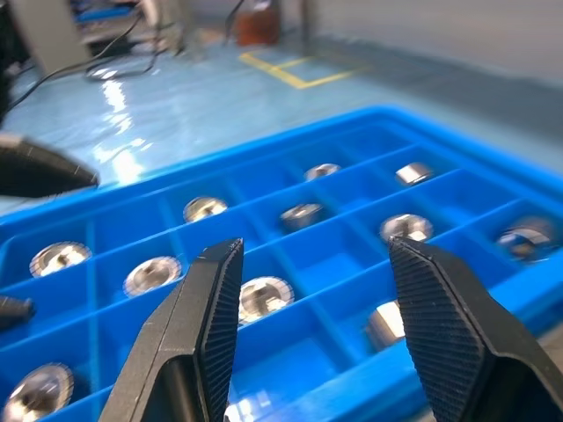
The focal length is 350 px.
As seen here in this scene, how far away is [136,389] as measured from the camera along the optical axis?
0.057 m

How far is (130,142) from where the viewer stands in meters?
0.455

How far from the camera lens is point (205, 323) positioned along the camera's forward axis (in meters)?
0.068

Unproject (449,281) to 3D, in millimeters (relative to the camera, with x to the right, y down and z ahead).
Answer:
(37, 15, 74)

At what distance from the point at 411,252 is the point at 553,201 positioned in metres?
0.173

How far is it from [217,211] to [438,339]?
0.199 meters

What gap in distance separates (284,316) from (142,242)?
0.105 meters

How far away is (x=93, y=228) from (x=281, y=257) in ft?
0.462

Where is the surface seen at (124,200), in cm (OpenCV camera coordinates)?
(-11.1, -0.7, 25.3)

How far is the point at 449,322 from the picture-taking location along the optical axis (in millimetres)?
70

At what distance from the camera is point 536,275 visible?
0.149 metres

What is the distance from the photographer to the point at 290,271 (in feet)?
0.672

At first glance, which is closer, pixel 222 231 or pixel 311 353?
pixel 311 353

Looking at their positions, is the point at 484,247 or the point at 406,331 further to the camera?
the point at 484,247

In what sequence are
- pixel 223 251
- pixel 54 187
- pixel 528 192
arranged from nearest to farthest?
1. pixel 223 251
2. pixel 54 187
3. pixel 528 192

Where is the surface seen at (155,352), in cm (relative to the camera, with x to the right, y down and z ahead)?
(-2.2, 2.6, 6.2)

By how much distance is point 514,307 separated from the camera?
0.455ft

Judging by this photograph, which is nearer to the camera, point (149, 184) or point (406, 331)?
point (406, 331)

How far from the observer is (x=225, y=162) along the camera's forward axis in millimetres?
275

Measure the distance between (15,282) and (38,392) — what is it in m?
0.085

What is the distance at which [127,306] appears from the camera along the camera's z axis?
0.184m

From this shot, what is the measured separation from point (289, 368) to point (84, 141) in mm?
431

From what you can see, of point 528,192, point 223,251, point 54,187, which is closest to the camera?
point 223,251
